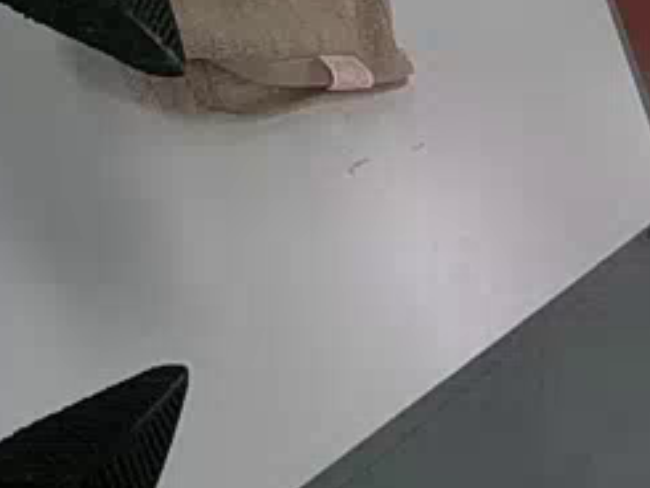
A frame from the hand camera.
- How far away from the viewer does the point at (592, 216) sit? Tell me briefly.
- The point at (592, 216) sits 42.6 centimeters from the camera.
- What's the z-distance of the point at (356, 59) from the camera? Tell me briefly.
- Seen from the camera, the point at (356, 59) lies at a depth of 31.8 centimeters.
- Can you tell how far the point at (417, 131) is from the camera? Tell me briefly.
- The range from the camera to the point at (417, 131) is 35.3 centimeters.
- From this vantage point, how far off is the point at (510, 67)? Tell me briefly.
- Measured from the camera, the point at (510, 67) is 40.0 centimeters away.
